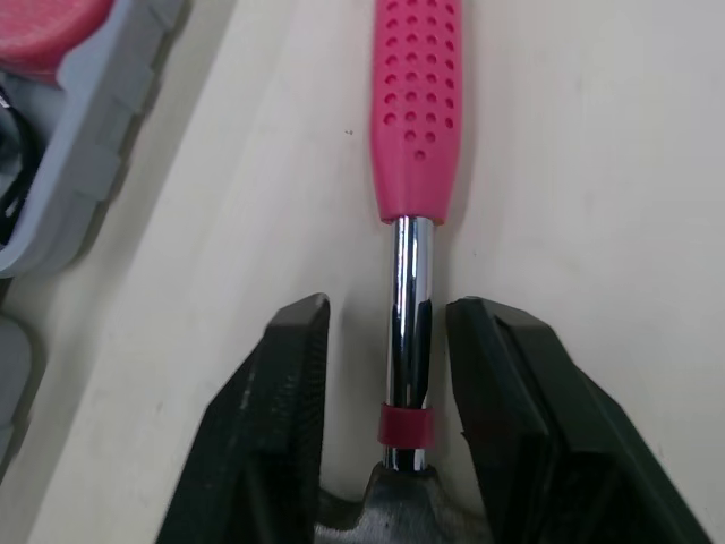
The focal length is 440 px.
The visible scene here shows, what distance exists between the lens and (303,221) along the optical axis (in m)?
0.111

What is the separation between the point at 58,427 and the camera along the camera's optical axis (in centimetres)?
11.4

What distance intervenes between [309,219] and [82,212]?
0.057 metres

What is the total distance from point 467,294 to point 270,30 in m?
0.088

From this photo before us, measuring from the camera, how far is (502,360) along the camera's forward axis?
0.069m

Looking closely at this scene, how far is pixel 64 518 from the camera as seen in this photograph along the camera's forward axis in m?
0.111

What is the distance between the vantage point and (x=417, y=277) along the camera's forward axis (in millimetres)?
95

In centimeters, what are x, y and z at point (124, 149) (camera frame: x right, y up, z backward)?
(-6.4, 3.5, -11.9)

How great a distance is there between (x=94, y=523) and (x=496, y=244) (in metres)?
0.120

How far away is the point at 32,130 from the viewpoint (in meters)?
0.117

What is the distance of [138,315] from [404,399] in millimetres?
72

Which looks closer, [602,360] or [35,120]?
[602,360]

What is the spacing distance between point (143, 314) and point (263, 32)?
0.082 meters

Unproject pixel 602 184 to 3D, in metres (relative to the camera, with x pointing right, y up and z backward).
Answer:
(0.056, 0.022, -0.101)

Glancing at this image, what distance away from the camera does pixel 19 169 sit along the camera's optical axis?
0.364 feet

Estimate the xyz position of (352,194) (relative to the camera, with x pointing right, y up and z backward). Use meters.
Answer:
(-0.002, 0.021, -0.109)

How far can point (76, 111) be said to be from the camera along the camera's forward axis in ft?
0.337

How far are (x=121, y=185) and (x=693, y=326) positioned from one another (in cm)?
14.3

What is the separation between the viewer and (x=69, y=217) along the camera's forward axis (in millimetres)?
107
